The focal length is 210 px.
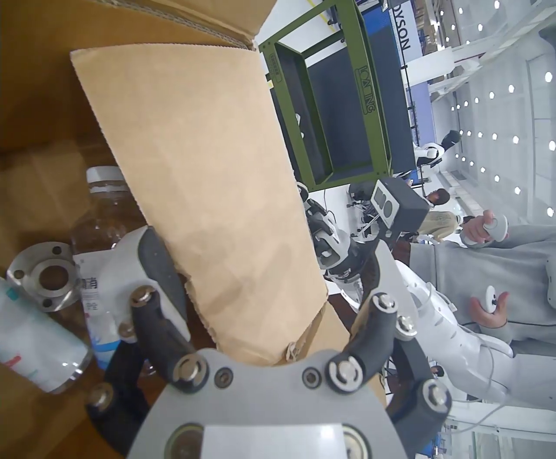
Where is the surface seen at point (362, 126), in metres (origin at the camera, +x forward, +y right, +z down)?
(1.158, 0.523, -0.594)

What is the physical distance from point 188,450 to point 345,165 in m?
1.374

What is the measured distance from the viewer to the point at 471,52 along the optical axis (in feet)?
10.596

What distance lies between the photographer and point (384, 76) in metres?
1.009

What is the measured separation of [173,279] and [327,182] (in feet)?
3.260

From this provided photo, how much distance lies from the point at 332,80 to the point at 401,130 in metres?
0.487

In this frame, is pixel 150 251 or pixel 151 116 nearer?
pixel 150 251

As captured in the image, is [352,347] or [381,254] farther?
[381,254]

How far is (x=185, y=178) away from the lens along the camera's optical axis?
0.141 metres

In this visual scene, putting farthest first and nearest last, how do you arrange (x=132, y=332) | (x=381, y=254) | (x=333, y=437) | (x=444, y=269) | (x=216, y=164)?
(x=444, y=269) → (x=216, y=164) → (x=381, y=254) → (x=132, y=332) → (x=333, y=437)

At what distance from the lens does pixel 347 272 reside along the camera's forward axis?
284mm

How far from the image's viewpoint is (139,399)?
0.226 ft

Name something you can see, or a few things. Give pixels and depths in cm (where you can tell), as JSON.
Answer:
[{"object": "green cart", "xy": [339, 108], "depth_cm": 119.1}, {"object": "clear plastic bottle", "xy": [103, 208]}, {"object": "white can", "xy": [30, 338]}, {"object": "metal flange", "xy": [44, 278]}]

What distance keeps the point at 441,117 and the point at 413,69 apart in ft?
5.023

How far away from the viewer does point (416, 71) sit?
3748 millimetres

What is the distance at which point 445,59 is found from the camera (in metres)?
3.454

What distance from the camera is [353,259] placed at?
27.8 centimetres

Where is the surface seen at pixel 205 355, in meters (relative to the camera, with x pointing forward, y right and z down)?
(0.065, -0.021, 0.040)
